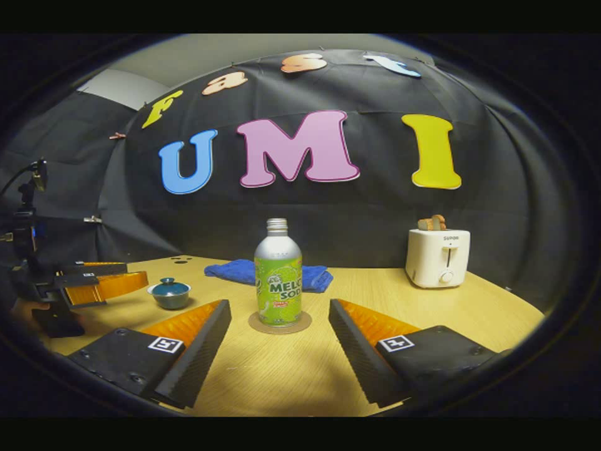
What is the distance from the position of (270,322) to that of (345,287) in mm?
209

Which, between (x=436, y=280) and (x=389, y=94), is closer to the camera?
(x=436, y=280)

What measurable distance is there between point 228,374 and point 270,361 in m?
0.050

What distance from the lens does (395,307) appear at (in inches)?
10.87

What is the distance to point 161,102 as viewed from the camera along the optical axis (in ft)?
2.084

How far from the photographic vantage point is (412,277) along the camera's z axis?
0.357 meters

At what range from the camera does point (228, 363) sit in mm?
153

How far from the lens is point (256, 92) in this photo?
20.50 inches

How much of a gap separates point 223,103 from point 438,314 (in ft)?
2.876

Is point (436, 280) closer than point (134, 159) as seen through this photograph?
Yes

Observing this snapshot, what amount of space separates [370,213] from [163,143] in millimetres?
877

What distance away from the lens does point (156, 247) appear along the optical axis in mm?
739

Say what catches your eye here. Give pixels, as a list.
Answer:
- silver-green water bottle (278, 275)

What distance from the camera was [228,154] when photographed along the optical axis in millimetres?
581

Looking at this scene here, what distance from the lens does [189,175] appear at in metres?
0.632

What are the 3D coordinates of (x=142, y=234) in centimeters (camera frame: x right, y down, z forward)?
(-74.9, 4.4, 73.3)

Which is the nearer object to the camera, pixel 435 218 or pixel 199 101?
pixel 435 218

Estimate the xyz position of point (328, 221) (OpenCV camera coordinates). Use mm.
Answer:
(75, -13, 532)
